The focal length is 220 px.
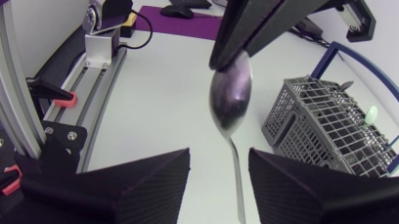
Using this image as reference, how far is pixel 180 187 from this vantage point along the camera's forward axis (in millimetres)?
93

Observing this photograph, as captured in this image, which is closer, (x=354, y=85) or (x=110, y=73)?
(x=110, y=73)

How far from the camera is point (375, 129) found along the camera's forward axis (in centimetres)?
29.5

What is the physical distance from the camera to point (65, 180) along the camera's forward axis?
47 millimetres

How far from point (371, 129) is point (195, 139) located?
30.6 cm

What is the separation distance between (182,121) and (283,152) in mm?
186

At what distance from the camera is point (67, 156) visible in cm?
24.5

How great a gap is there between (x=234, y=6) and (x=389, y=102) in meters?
0.85

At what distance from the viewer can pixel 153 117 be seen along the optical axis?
39.6cm

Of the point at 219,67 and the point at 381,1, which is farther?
the point at 381,1

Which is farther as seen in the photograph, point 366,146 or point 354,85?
point 354,85

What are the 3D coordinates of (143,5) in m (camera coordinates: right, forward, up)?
(-0.237, 0.809, 0.425)

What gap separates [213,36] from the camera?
0.70 metres

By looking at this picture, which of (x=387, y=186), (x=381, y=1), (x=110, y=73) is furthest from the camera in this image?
(x=381, y=1)

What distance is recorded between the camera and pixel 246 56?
0.282 ft

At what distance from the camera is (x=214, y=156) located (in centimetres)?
36.0

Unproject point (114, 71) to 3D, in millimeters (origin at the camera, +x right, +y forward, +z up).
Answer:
(-171, 419, 77)

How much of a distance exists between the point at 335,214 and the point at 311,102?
31.5cm

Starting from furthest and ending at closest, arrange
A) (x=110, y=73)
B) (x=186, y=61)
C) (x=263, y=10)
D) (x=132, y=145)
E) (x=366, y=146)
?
1. (x=186, y=61)
2. (x=110, y=73)
3. (x=132, y=145)
4. (x=366, y=146)
5. (x=263, y=10)

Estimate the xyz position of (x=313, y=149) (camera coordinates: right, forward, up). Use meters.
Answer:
(0.162, 0.287, -0.056)

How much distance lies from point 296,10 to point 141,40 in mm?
576

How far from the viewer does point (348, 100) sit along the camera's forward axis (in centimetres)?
34.0

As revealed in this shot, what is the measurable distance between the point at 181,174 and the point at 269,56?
2.198 ft
